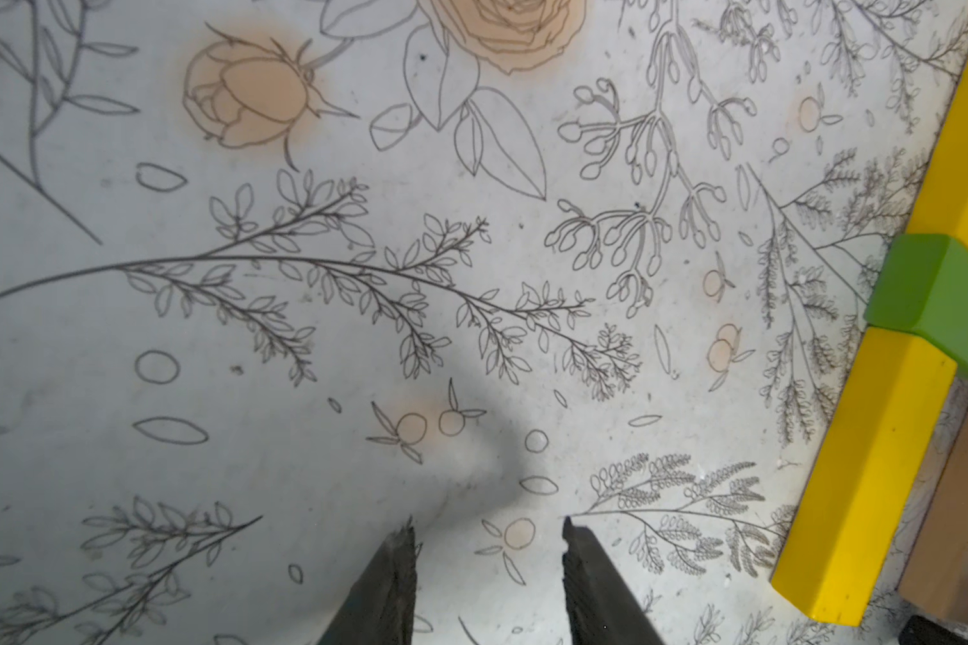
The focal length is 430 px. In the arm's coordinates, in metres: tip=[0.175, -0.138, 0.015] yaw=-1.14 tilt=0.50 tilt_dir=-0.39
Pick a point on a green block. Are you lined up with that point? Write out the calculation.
Green block: pixel (943, 306)
Going straight down, the gripper lands at: (467, 526)
Error right in the picture ≈ 0.153 m
Error up in the picture ≈ 0.042 m
Picture right, in the arm's axes = (cos(yaw), sin(yaw)) = (cos(-1.14), sin(-1.14)) = (0.418, -0.909)
Picture up, in the arm's axes = (-sin(yaw), cos(yaw)) = (0.909, 0.418)
Move = error right × picture right + error up × picture up = 0.153 × (0.418, -0.909) + 0.042 × (0.909, 0.418) = (0.102, -0.122) m
Goal = tip + move = (0.175, -0.138) + (0.102, -0.122) = (0.277, -0.260) m
Distance to move = √(0.102² + (-0.122)²) = 0.159 m
Lined up (within 0.02 m)? 0.159 ≥ 0.02, so no
